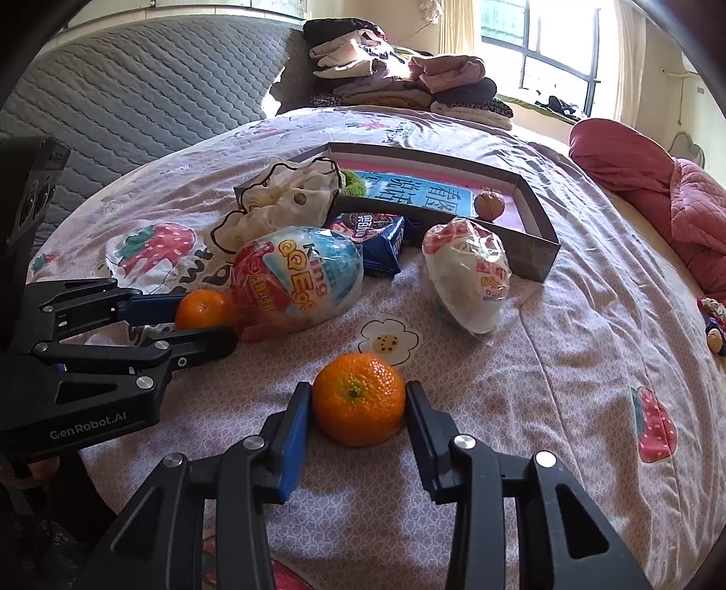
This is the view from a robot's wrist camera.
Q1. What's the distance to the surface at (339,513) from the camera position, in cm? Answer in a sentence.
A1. The camera is separated from the surface at (339,513) by 8.9 centimeters.

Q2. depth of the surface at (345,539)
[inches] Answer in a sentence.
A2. Along the camera's viewing axis, the surface at (345,539) is 3.2 inches out.

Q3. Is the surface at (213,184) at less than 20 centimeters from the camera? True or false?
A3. False.

